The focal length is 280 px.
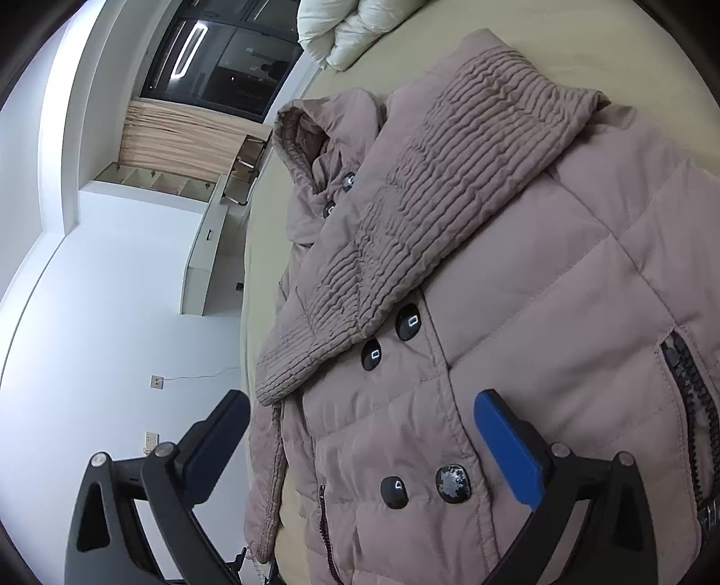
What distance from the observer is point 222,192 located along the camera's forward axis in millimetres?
2101

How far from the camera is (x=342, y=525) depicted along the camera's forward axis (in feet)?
0.68

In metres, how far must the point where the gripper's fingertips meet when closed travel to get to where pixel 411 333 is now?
0.08

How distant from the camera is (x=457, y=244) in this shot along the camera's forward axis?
15.7cm

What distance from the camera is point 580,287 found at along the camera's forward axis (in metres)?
0.09

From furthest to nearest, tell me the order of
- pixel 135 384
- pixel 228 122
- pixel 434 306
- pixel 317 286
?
pixel 228 122, pixel 135 384, pixel 317 286, pixel 434 306

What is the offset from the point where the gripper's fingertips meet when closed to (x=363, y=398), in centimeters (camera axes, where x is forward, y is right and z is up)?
(9.7, 0.1, -3.6)

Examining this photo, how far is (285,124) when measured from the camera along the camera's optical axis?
1.411 ft

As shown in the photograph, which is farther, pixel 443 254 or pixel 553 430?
pixel 443 254

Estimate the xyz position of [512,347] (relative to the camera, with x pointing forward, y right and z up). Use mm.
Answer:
(123, 75, -18)

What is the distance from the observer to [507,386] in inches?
4.78

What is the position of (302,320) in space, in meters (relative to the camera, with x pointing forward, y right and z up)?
(0.320, -0.069, -0.010)

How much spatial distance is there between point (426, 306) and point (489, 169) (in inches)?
3.96

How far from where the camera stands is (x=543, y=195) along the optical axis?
0.11 meters

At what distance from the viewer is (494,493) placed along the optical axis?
11.3cm

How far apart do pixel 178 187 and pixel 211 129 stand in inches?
26.68

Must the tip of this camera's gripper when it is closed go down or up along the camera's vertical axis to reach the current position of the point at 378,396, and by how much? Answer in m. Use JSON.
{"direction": "down", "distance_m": 0.030}

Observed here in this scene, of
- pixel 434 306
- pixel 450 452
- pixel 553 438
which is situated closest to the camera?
pixel 553 438

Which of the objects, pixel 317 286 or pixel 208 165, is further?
pixel 208 165

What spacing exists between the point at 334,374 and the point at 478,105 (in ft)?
0.86

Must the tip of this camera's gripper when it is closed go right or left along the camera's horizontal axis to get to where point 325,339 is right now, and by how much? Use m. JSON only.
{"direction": "left", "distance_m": 0.035}

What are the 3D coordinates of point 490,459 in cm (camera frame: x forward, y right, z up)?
(12.2, 6.9, -7.9)

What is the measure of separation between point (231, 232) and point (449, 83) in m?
2.49

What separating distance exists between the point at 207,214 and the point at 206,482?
235.3cm

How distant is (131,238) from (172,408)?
5.227 ft

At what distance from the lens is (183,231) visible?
2005 millimetres

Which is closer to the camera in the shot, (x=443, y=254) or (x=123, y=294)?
(x=443, y=254)
